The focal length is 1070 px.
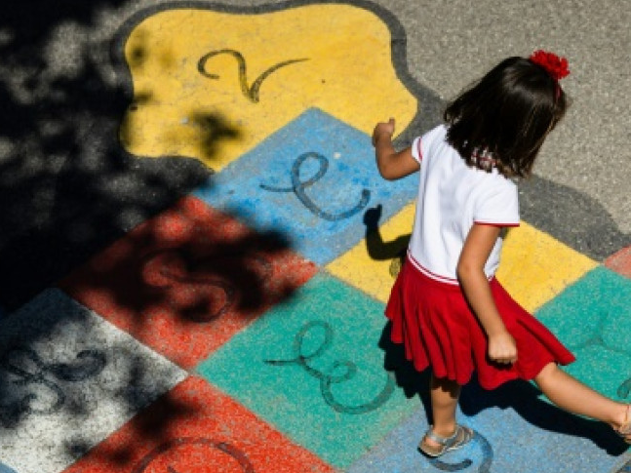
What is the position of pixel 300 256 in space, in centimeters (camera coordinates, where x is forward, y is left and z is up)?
(505, 6, -9)

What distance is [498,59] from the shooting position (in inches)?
232

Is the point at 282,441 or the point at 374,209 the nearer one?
the point at 282,441

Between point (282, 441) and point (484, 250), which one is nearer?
point (484, 250)

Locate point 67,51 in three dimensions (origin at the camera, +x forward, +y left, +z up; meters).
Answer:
(6.38, 1.39, 1.04)

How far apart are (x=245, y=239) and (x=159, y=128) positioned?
1006mm

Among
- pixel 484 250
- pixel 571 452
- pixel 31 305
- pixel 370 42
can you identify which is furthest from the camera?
pixel 370 42

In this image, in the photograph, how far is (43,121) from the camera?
5987mm

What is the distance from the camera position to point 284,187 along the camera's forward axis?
5.38 metres

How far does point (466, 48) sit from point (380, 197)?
1283mm

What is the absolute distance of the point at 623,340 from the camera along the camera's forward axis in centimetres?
446

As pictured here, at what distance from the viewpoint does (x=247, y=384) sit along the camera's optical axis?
4562mm

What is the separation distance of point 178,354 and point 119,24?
2549 millimetres

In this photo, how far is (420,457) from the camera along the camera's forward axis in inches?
165

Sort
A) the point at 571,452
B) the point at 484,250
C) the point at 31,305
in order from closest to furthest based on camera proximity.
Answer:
1. the point at 484,250
2. the point at 571,452
3. the point at 31,305

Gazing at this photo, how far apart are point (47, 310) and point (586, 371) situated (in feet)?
7.91

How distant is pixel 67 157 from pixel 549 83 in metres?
3.26

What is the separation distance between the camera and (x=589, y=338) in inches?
176

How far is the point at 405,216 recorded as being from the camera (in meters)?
5.15

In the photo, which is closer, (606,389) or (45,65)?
(606,389)

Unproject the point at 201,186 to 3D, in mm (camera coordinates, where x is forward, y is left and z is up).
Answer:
(5462, 557, 243)

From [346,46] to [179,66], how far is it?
93 cm

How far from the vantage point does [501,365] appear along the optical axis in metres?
3.49
